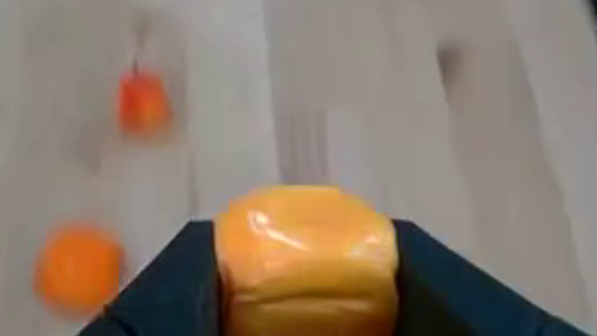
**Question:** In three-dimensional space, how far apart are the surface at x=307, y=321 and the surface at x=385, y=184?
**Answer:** Estimated: 30.0 cm.

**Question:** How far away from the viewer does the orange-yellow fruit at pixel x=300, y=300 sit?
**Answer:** Depth: 9.3 cm.

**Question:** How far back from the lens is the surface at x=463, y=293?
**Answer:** It's 8.3 cm away.

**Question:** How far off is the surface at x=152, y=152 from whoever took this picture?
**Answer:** The surface at x=152, y=152 sits about 39.6 cm away.

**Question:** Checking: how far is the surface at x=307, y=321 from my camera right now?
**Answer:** Depth: 9.3 cm.

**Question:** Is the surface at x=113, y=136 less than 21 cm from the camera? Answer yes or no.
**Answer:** no

